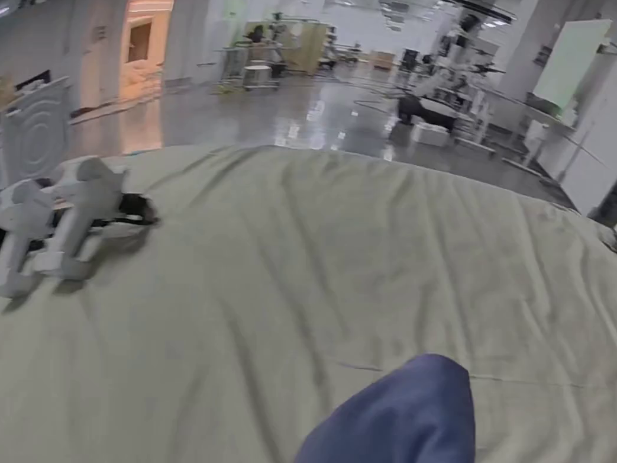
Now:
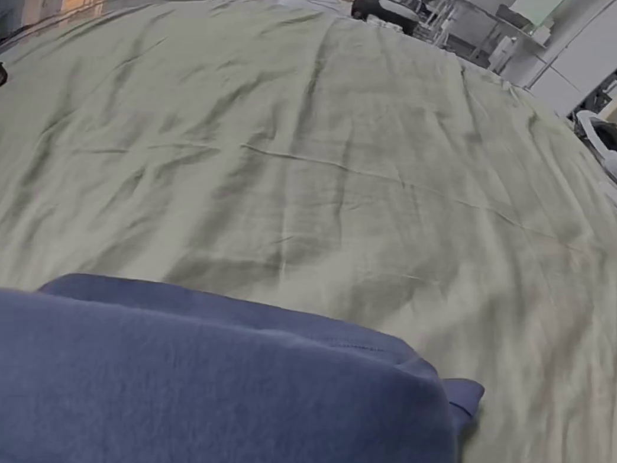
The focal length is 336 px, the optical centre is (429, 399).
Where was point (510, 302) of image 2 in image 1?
[584, 443]
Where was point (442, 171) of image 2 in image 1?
[543, 362]
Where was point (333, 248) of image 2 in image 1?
[510, 434]
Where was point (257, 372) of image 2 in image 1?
out of view
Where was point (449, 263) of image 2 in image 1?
[556, 429]
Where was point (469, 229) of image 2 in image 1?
[562, 403]
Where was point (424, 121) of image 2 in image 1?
[524, 314]
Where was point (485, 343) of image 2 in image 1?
out of view
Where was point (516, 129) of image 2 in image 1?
[574, 283]
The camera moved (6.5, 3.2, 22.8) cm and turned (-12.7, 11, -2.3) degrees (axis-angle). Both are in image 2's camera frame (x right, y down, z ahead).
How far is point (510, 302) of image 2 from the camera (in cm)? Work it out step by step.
Same point in image 1: (584, 443)
Lens distortion: too large to triangulate
Depth by eye ≈ 20.5 cm
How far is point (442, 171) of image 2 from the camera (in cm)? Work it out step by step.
Same point in image 1: (543, 362)
Lens distortion: too large to triangulate
Depth by eye ≈ 22.9 cm
